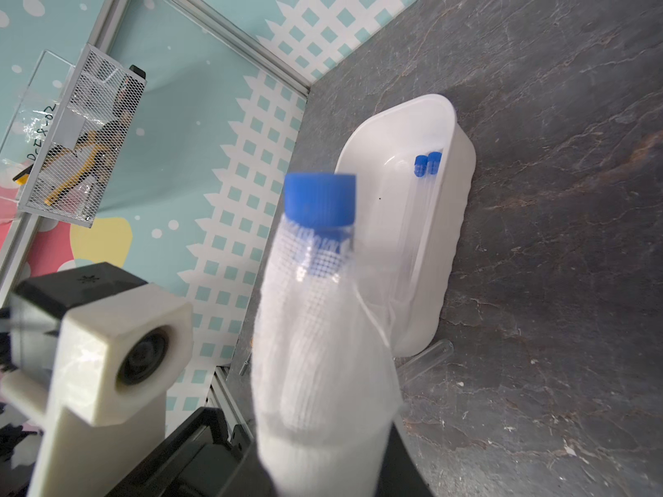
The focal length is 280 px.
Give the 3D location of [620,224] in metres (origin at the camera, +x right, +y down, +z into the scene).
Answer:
(0.191, -0.015, 0.190)

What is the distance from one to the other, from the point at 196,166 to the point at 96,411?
65.4 centimetres

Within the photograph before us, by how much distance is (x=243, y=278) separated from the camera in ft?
2.364

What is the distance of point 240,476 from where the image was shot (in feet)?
0.183

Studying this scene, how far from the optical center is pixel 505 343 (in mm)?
224

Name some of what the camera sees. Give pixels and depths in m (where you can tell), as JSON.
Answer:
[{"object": "test tube", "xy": [322, 254], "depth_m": 0.061}, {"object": "white tray", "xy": [456, 141], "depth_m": 0.245}, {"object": "grey table", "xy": [578, 223], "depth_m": 0.207}, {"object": "gauze cloth", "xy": [318, 370]}]

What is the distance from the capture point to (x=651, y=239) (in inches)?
7.00

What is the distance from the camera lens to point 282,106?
754 millimetres

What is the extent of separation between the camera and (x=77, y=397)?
78 millimetres

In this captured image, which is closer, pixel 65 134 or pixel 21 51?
pixel 65 134

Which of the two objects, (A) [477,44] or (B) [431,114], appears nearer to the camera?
(B) [431,114]

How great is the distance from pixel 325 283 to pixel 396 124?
1.003 feet

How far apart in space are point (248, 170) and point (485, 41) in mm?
557

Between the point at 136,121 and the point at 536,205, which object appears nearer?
the point at 536,205

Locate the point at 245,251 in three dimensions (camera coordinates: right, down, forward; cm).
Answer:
(-22.6, 0.6, 72.0)

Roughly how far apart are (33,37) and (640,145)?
84.6 cm

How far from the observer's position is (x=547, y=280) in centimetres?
21.3

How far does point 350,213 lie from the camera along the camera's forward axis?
0.063 meters
